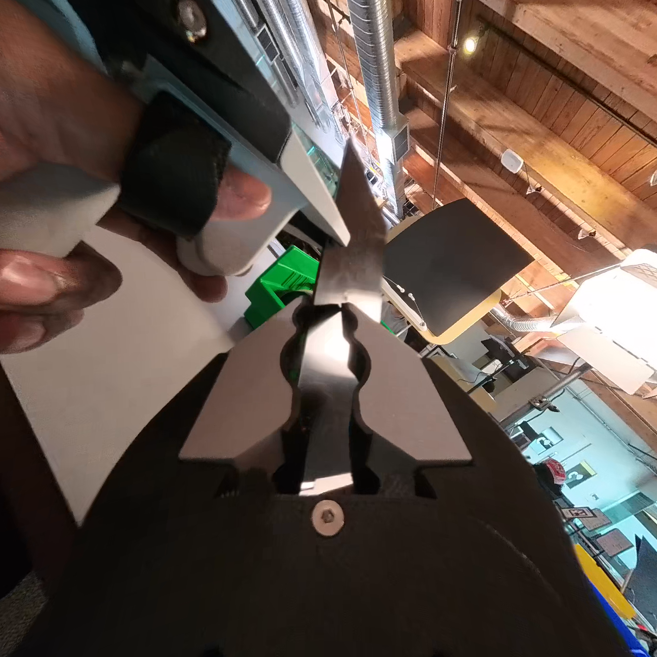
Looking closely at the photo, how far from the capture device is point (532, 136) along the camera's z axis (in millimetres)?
2992

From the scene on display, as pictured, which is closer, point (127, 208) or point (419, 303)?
point (127, 208)

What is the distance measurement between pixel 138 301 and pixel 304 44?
639.2 centimetres

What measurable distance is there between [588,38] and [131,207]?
315.5 cm

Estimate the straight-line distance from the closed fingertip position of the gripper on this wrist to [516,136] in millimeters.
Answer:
4133

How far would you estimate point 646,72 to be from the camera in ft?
5.736

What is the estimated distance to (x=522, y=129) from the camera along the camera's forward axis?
3.023 metres

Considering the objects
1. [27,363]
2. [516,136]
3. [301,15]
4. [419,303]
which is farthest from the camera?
[301,15]

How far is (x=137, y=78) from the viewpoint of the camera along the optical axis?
7.5 centimetres

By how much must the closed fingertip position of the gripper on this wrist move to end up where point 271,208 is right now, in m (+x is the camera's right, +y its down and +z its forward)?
(-0.020, -0.032, -0.046)

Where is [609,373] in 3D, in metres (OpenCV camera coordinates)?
(0.646, 0.103, 0.633)

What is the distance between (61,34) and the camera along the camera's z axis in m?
0.067

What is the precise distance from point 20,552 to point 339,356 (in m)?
0.136

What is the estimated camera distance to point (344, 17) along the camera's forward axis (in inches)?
159.19

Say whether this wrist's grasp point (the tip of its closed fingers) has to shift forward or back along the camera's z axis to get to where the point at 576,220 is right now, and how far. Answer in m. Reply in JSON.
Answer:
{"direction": "forward", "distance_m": 3.403}

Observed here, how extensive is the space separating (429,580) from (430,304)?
28.83 inches

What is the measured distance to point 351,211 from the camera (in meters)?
0.154

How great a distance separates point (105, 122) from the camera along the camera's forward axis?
0.065m

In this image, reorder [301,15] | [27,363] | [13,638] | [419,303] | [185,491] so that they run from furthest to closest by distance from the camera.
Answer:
1. [301,15]
2. [419,303]
3. [27,363]
4. [13,638]
5. [185,491]

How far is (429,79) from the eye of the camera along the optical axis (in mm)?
3294

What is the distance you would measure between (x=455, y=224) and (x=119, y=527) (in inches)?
35.98

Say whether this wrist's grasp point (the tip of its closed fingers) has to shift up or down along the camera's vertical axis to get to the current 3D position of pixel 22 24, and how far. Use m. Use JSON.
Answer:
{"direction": "up", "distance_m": 0.047}

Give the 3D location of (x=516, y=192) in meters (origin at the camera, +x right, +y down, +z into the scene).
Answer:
(2.791, -2.014, 4.091)

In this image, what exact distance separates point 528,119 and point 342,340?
4.259 meters

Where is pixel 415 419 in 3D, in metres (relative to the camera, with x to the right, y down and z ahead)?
(0.024, 0.025, 0.075)

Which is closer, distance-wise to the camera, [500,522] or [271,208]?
[500,522]
